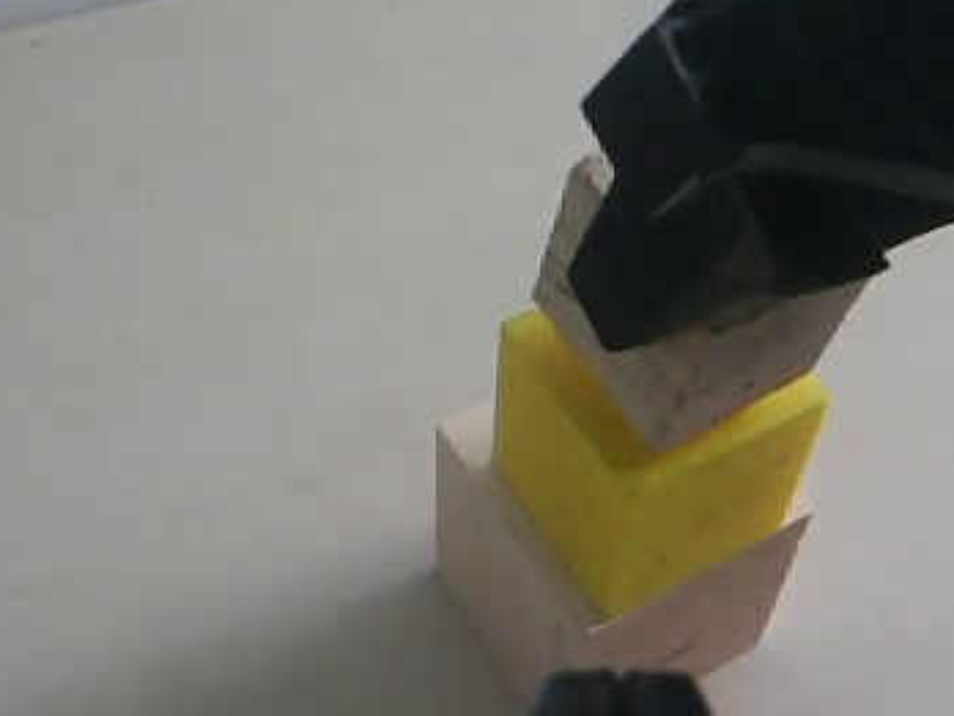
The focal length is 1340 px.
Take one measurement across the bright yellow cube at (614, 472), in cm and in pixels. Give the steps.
Real span ≈ 8.0 cm
Edges: (498, 445), (785, 514)
Span in the image = √((785 − 498)² + (514 − 445)²) = 295 px
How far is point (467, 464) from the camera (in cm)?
38.2
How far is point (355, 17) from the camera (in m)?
0.622
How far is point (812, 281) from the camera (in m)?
0.258
